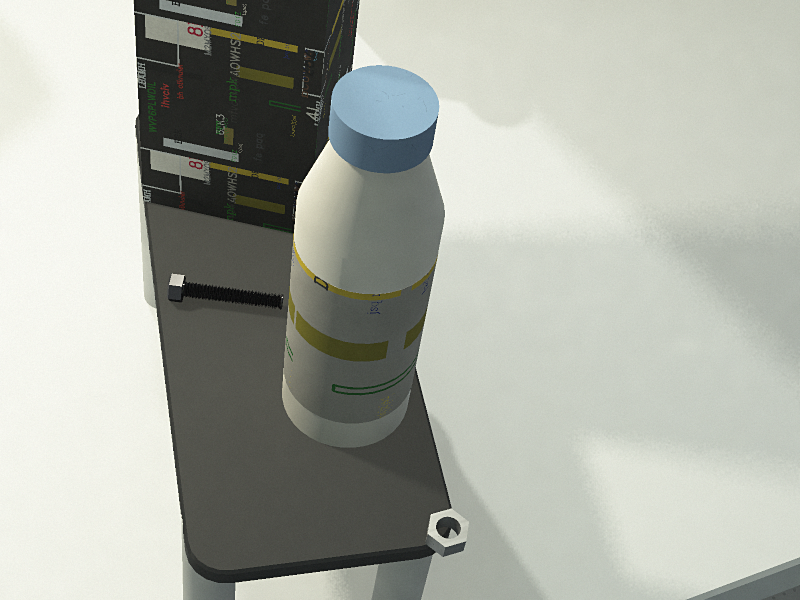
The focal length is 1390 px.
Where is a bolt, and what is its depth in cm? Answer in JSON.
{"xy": [218, 293], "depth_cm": 50.7}
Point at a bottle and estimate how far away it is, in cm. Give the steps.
Pixel: (363, 260)
Endpoints: (293, 243), (434, 269)
Span in pixels = sqrt((434 - 293)^2 + (269 - 243)^2) = 143 px
Physical span: about 4.3 cm
Depth = focal length * physical span / span in pixels = 1390 * 4.3 / 143 = 41.8 cm
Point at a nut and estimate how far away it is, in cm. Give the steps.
Pixel: (448, 522)
Endpoints: (443, 556), (451, 509)
Span in pixels = sqrt((451 - 443)^2 + (556 - 509)^2) = 48 px
Physical span: about 1.6 cm
Depth = focal length * physical span / span in pixels = 1390 * 1.6 / 48 = 46.3 cm
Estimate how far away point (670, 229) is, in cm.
70.2
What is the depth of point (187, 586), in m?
0.48
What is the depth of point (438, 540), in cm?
45.2
